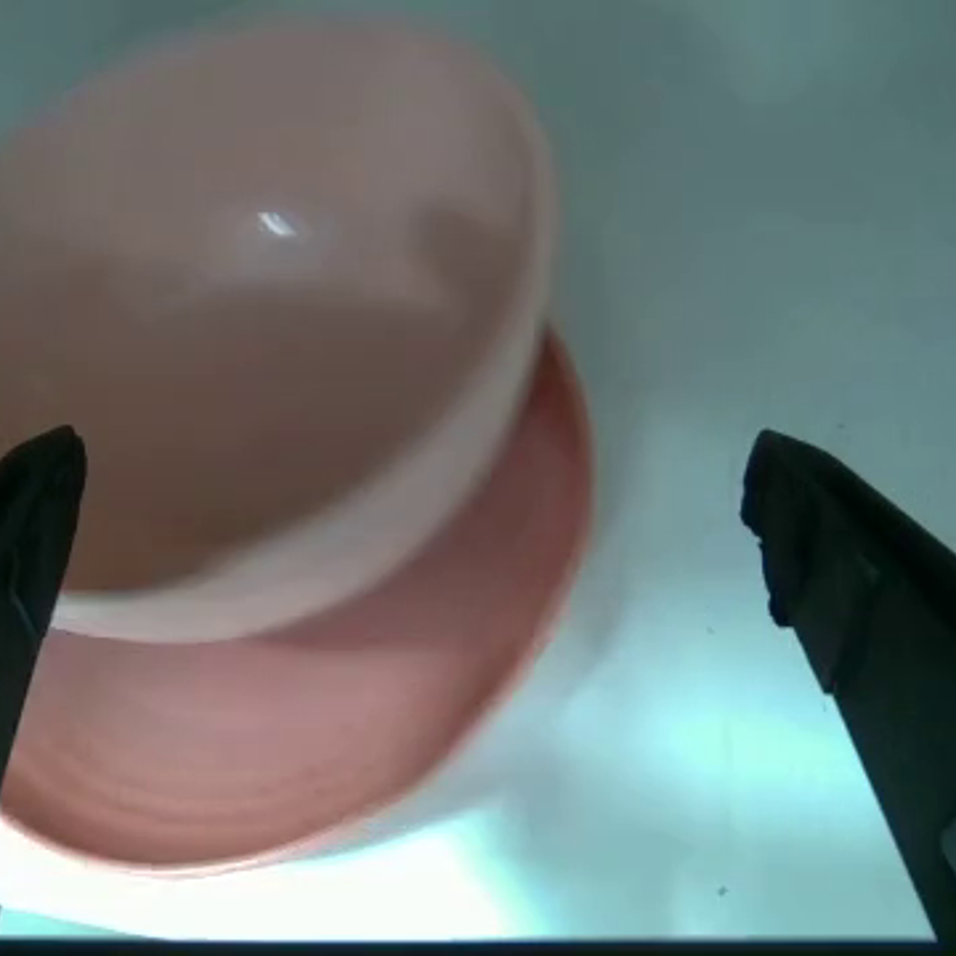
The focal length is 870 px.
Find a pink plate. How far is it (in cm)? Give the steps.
Position in the image: (232, 782)
Opposite edges: (30, 832), (590, 501)
Size in pixels = √((590 − 30)² + (832 − 501)²) = 651 px
True size ≈ 12.8 cm
Distance = focal length × true size / size in pixels = 870 × 12.8 / 651 = 17.1 cm
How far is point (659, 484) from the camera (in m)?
0.175
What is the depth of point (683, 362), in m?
0.185
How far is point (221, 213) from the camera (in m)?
0.203
